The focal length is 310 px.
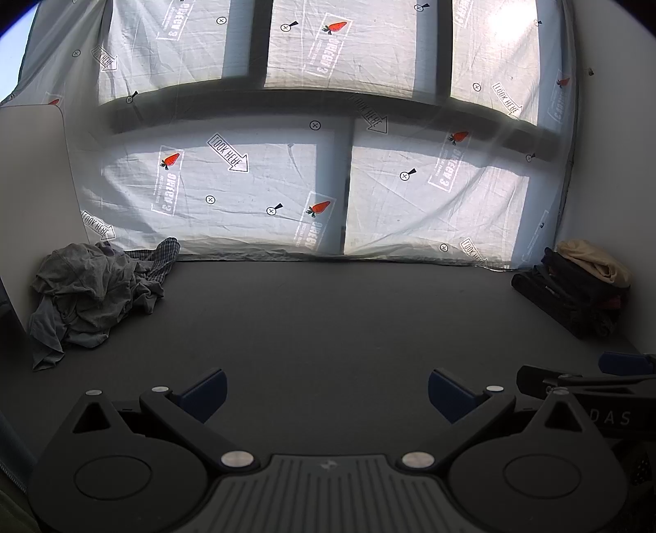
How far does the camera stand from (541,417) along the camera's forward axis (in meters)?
0.068

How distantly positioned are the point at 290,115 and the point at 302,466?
853 mm

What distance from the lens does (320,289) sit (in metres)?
0.782

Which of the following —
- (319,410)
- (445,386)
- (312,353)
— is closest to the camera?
(445,386)

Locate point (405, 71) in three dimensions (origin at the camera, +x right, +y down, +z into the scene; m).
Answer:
(0.226, -0.645, 0.679)

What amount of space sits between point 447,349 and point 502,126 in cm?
74.1

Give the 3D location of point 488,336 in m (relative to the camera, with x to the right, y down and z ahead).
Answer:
(0.375, 0.091, 0.633)

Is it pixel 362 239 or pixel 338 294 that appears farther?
pixel 362 239

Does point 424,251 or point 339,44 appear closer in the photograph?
point 339,44

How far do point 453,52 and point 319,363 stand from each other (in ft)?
3.094

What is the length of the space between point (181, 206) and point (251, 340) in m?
0.526

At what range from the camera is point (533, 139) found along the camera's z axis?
2.491 feet

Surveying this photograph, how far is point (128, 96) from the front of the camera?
0.613 metres

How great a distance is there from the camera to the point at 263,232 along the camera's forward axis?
0.911 m

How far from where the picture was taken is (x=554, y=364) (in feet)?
1.786

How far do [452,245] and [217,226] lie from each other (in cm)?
77.3

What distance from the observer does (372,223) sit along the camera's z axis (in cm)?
90.6

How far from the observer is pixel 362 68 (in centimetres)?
67.6

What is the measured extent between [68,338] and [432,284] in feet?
3.094

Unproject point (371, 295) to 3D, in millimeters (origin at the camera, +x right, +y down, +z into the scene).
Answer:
(115, -5, 768)

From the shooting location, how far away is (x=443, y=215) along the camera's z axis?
35.77 inches

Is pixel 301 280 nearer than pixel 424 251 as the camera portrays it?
Yes

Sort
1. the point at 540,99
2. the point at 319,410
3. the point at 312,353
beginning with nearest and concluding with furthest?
the point at 319,410 → the point at 312,353 → the point at 540,99
